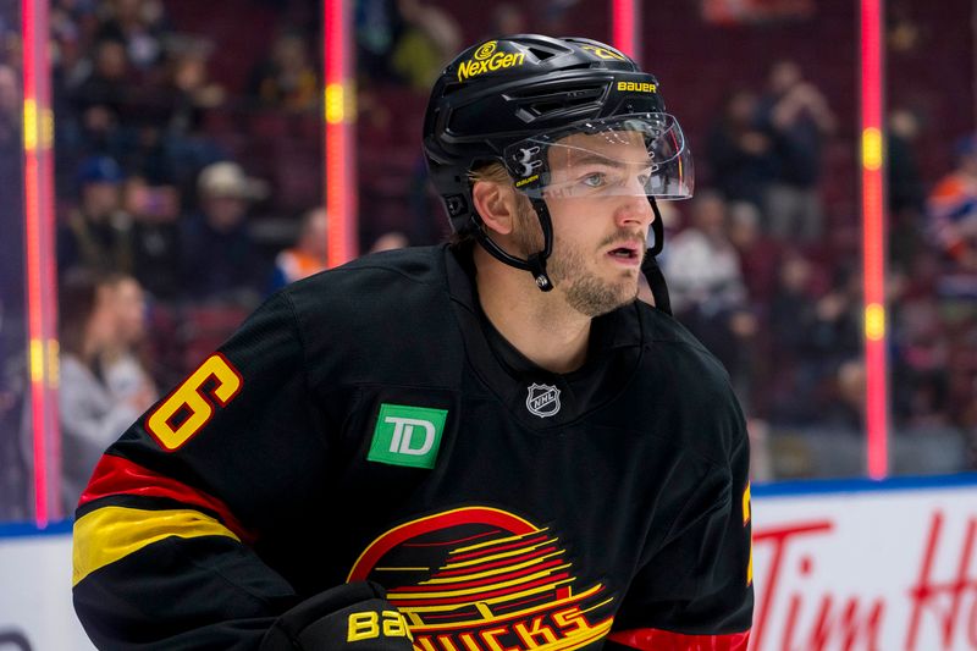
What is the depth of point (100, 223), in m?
7.984
